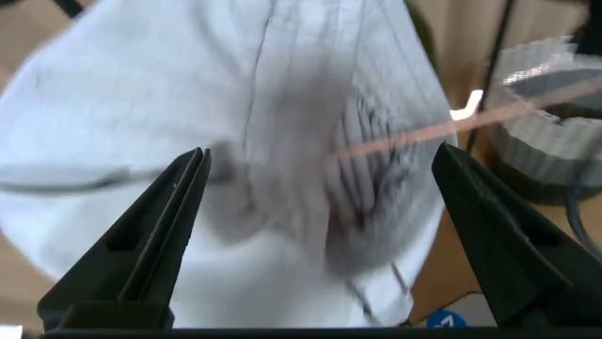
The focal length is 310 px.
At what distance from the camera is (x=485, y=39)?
971 mm

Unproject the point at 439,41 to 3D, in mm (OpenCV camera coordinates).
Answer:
(445, -396, 938)

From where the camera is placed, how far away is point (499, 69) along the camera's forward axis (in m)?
0.913

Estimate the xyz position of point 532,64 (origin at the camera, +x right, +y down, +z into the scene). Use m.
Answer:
(0.727, -0.322, 0.922)

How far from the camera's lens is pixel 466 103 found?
121.4 cm

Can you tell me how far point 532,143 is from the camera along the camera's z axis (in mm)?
869

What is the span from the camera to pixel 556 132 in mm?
794

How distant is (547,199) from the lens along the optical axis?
0.988 metres

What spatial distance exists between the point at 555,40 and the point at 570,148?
13.84 inches

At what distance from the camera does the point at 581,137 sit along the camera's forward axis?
749 millimetres

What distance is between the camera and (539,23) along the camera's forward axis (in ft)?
3.170

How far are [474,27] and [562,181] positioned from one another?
52.7 cm

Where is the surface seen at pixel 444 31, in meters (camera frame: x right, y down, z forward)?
(0.449, -0.419, 0.916)

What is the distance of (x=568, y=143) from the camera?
76.1 centimetres
